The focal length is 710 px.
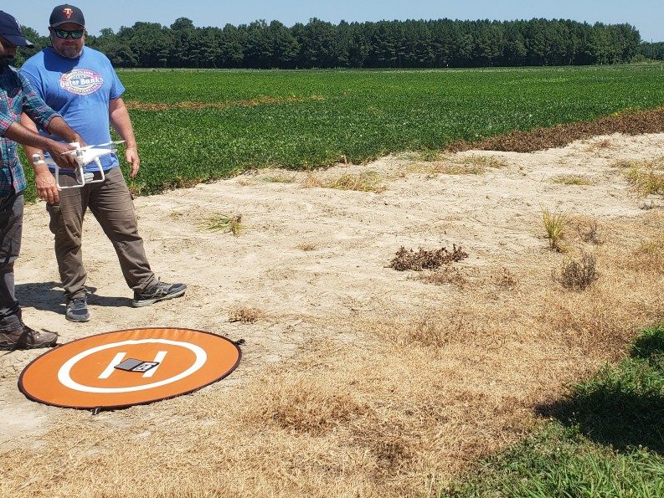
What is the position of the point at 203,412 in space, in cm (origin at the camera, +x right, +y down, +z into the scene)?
(-76, 98, 451)

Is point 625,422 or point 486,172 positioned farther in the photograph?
point 486,172

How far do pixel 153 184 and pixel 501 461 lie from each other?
31.0 ft

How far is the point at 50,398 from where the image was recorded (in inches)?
188

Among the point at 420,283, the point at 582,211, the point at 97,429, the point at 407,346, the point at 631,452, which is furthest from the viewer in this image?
the point at 582,211

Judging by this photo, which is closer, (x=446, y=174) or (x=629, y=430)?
(x=629, y=430)

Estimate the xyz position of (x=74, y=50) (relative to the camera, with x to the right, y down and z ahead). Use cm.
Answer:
(-205, -160, 587)

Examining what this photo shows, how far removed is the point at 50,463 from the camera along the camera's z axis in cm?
400

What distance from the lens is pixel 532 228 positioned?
891 cm

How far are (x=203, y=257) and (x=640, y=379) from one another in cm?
499

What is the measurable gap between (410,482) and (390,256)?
4353 millimetres

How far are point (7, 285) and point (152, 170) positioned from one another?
7.57 m

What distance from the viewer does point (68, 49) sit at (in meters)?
5.83

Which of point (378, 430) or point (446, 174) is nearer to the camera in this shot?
point (378, 430)

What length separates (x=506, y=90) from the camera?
44575mm

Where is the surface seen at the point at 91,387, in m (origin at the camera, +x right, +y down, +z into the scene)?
(-1.53, 0.88, 4.89)

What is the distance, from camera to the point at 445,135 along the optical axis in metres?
17.8

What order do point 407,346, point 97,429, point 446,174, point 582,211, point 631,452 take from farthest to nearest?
point 446,174, point 582,211, point 407,346, point 97,429, point 631,452

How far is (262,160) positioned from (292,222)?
499cm

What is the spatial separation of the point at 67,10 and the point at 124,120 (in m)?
1.05

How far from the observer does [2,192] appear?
5.19 m

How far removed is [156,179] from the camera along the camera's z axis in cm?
1224

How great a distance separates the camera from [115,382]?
4.96m
